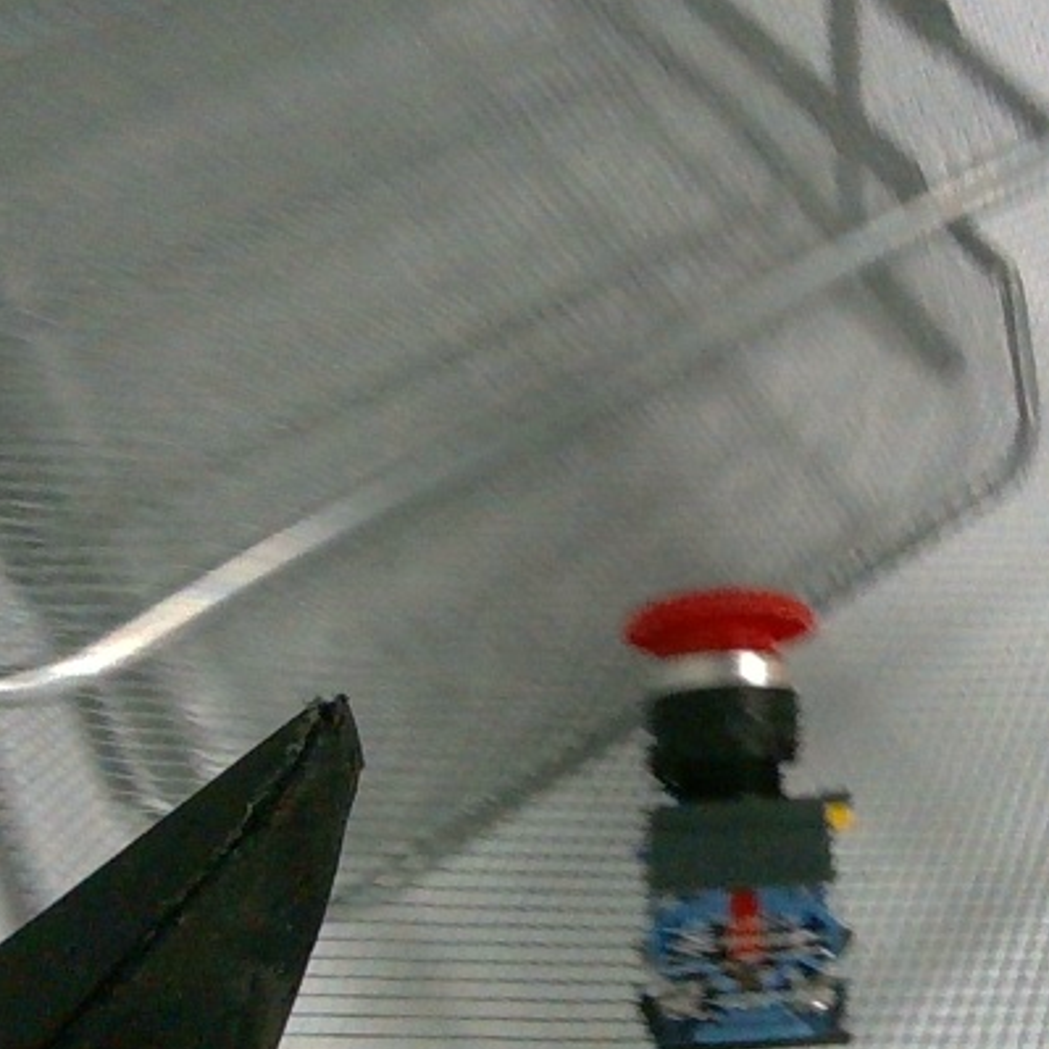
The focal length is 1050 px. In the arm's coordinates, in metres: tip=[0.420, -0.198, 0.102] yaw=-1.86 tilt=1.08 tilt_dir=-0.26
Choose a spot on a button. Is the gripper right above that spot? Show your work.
Button: pixel (734, 855)
Going straight down, the gripper lands at: (737, 889)
Gap right in the picture ≈ 0.000 m
Gap up in the picture ≈ 0.005 m
Picture right, in the arm's axes = (cos(yaw), sin(yaw)) = (cos(-1.86), sin(-1.86)) = (-0.285, -0.958)
Picture up, in the arm's axes = (-sin(yaw), cos(yaw)) = (0.958, -0.285)
Move = gap right * picture right + gap up * picture up = 0.000 * (-0.285, -0.958) + 0.005 * (0.958, -0.285) = (0.005, -0.001) m
Goal = tip + move = (0.420, -0.198) + (0.005, -0.001) = (0.425, -0.199) m
Distance to move = sqrt(0.005^2 + (-0.001)^2) = 0.005 m
Lined up (within 0.02 m)? 0.005 < 0.02, so yes
